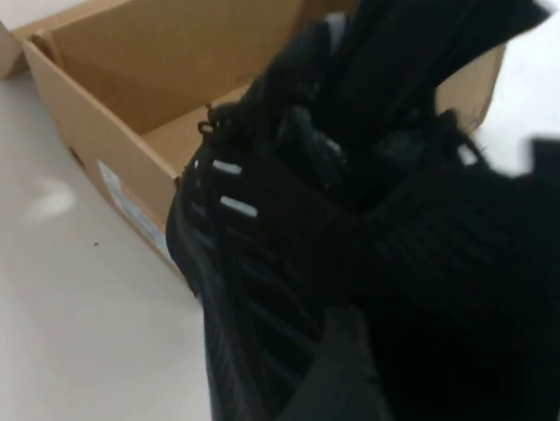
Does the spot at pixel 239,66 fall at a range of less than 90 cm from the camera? yes
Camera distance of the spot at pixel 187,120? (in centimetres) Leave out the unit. 56.1
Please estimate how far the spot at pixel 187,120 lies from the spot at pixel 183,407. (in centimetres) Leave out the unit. 29.2
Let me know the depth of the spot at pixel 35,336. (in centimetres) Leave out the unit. 40.1
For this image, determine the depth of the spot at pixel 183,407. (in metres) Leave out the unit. 0.360
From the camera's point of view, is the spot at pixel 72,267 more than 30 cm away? yes
